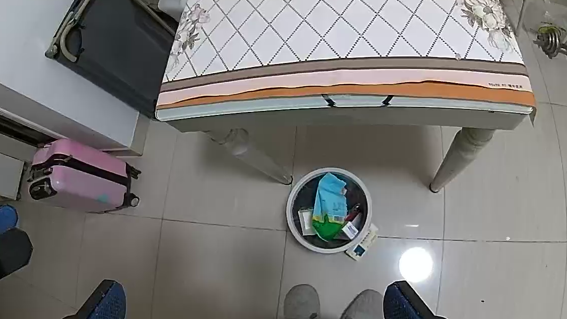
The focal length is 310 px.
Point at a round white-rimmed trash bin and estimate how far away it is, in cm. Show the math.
Location: (291, 209)
Edge pixels: (325, 254), (336, 167)
Apparent size = √((336 - 325)² + (254 - 167)²) = 88 px
True size ≈ 26.6 cm
Distance = focal length × true size / apparent size = 310 × 26.6 / 88 = 93.7 cm
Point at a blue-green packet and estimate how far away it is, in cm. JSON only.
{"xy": [329, 199], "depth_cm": 91.1}
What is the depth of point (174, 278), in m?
1.350
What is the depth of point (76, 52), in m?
1.031
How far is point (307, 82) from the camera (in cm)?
48.9
